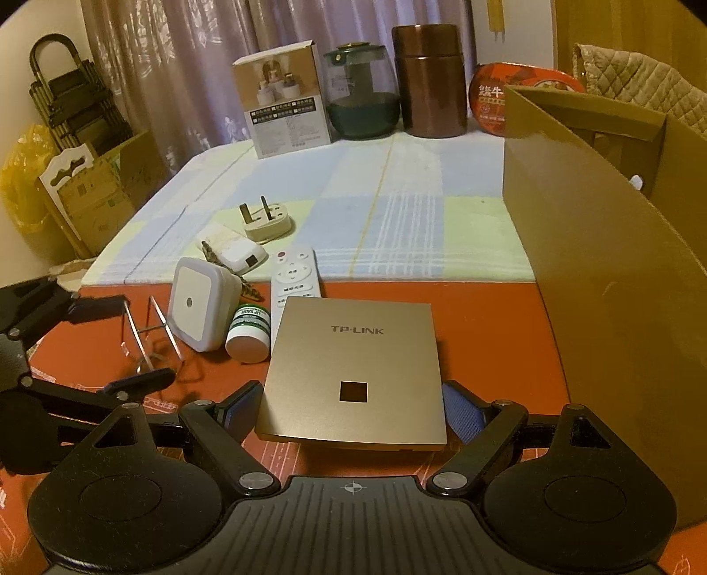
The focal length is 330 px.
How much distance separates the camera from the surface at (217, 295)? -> 22.3 centimeters
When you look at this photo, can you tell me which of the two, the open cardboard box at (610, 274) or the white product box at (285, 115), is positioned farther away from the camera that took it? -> the white product box
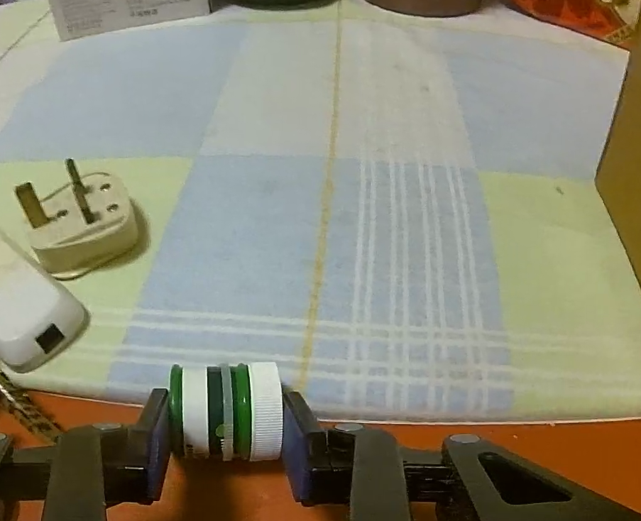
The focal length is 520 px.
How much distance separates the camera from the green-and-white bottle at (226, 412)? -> 13.2 centimeters
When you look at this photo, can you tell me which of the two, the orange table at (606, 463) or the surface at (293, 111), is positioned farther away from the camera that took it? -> the surface at (293, 111)
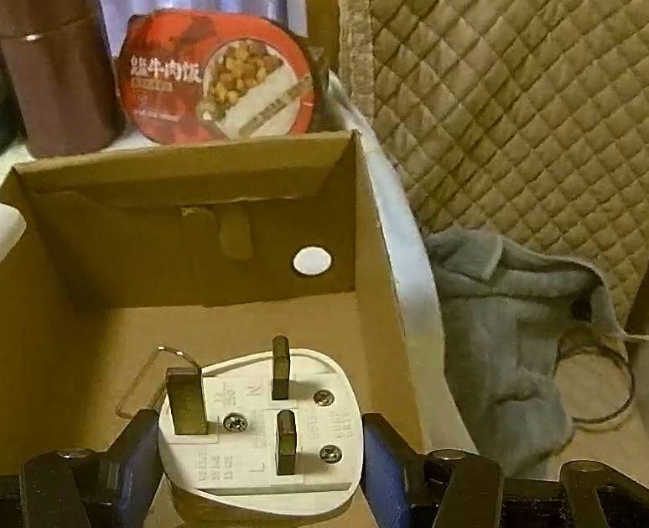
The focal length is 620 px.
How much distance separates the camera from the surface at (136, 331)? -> 42.3 centimeters
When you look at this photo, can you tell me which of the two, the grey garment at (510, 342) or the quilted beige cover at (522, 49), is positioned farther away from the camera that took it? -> the grey garment
